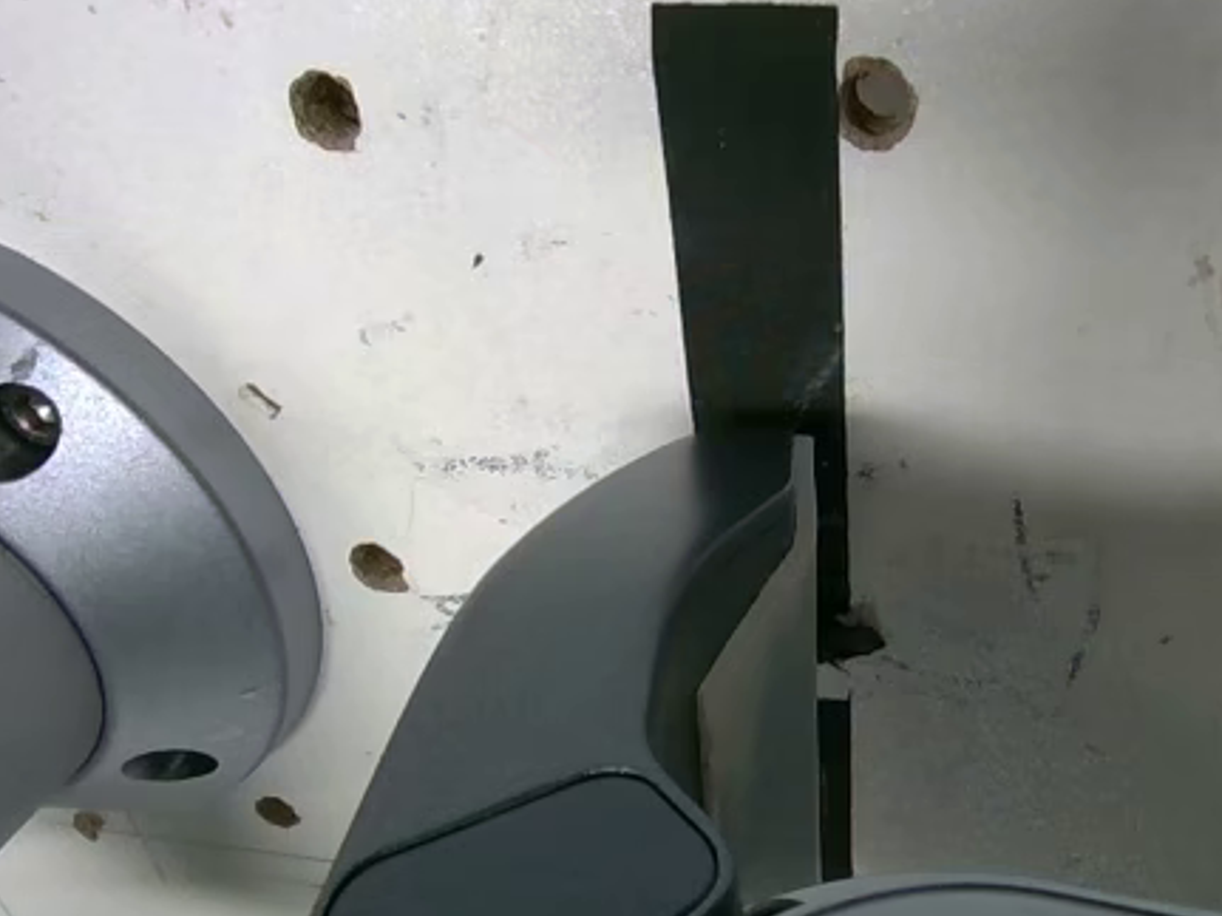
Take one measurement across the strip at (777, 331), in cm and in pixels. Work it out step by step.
Actual span ≈ 1.8 cm
Opposite edges: (686, 334), (841, 330)
Apparent span = √((841 - 686)² + (334 - 330)²) = 155 px
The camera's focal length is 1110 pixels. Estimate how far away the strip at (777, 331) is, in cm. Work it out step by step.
Distance from the camera = focal length × actual span / apparent span = 1110 × 1.8 / 155 = 12.9 cm
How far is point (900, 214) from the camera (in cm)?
11.8
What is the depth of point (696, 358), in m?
0.132
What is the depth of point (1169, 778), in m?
0.159
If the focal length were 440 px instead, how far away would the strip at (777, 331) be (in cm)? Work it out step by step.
Distance from the camera = focal length × actual span / apparent span = 440 × 1.8 / 155 = 5.1 cm
